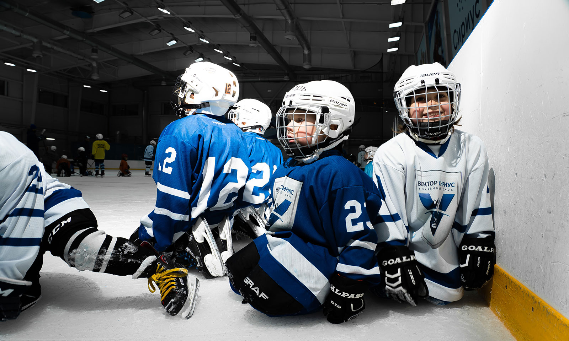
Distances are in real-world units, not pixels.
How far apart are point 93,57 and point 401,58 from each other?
11.8 m

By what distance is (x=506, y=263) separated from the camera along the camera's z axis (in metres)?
1.55

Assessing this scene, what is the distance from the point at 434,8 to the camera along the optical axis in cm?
397

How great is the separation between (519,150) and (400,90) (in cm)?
52

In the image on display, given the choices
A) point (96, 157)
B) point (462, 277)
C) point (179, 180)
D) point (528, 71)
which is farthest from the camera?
point (96, 157)

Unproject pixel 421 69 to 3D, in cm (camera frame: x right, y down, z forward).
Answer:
(59, -44, 168)

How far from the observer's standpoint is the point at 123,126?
75.8ft

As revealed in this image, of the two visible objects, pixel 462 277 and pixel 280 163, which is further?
pixel 280 163

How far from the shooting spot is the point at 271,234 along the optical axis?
5.29ft

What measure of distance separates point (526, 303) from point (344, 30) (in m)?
13.2

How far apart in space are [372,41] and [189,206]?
510 inches

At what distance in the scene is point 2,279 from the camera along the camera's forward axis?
52.7 inches

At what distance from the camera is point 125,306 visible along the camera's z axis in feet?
5.53

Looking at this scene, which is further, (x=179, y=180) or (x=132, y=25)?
(x=132, y=25)

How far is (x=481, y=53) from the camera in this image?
6.43ft

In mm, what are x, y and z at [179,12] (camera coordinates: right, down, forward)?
(-3366, -5068, 12469)

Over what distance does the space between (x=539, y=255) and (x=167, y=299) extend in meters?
1.34

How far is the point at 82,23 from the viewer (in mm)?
13633

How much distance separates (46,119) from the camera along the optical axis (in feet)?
64.3

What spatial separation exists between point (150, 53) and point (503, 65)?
18.4 m

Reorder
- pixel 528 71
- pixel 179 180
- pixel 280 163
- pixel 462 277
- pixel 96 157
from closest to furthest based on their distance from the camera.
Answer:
pixel 528 71 → pixel 462 277 → pixel 179 180 → pixel 280 163 → pixel 96 157

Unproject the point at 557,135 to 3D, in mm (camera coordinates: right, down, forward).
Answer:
(804, -102, 1144)

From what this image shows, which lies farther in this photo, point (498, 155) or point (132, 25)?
point (132, 25)
